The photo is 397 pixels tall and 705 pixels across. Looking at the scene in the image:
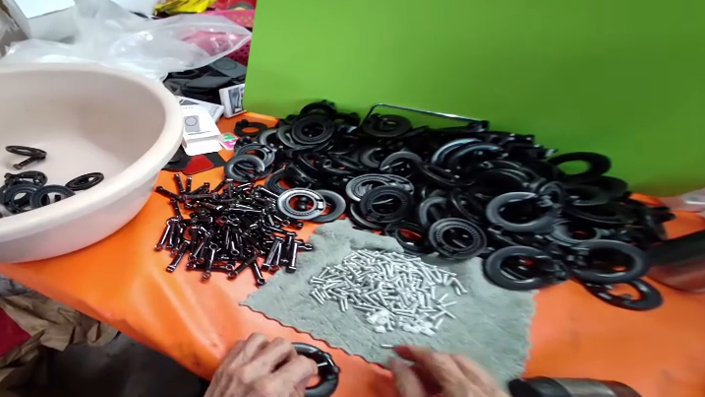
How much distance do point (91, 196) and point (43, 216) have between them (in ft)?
0.134

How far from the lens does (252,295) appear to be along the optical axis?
12.16 inches

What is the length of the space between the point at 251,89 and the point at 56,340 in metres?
0.767

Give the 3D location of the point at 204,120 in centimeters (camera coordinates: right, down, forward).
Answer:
(-22.0, -17.6, 48.5)

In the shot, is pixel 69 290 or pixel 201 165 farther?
pixel 201 165

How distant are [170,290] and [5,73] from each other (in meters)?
0.446

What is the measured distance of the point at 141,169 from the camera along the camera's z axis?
0.734ft

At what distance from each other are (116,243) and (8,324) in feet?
1.477

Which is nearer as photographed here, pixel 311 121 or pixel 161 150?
pixel 161 150

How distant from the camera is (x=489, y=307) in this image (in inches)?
16.11

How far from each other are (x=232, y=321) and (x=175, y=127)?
0.264m

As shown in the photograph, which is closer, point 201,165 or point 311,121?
point 201,165

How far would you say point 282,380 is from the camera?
20.7 centimetres

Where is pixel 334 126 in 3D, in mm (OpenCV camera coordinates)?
(-28, -142, 525)

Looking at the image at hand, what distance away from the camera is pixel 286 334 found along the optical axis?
0.956 ft

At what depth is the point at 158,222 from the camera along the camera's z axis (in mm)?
335

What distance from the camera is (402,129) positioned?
1.773ft

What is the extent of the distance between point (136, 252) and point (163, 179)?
0.166 m

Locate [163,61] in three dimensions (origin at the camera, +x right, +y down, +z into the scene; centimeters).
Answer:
(-28.2, -30.6, 46.6)

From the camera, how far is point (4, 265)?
8.53 inches

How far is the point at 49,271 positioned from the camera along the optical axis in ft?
0.768
